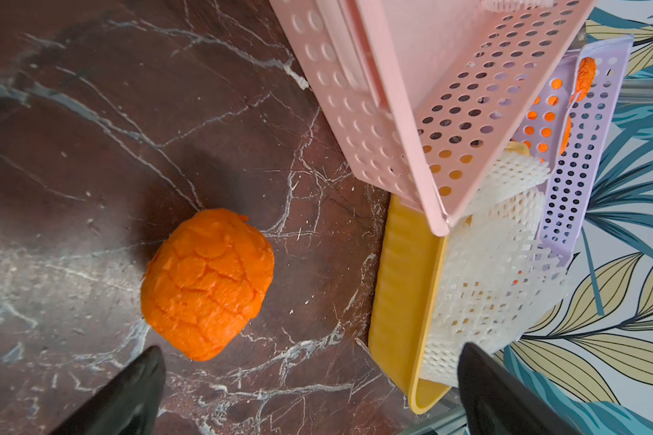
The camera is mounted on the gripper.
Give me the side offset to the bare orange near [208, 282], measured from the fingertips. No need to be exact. 0.04 m left, approximately.
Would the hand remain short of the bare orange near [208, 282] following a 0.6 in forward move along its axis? yes
